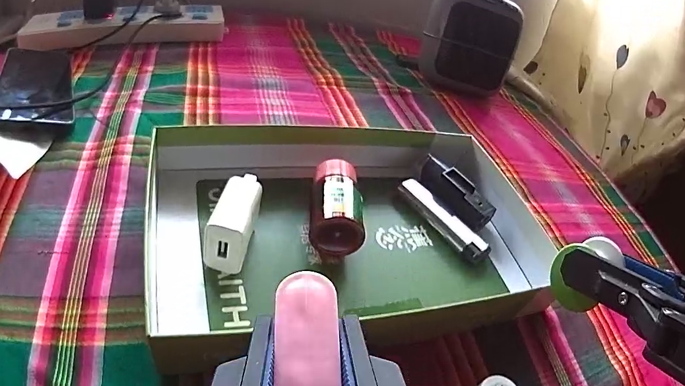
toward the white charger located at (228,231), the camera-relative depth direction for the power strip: closer
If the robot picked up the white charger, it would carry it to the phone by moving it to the left in the frame.
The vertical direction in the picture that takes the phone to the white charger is down.
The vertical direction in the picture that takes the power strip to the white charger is down.
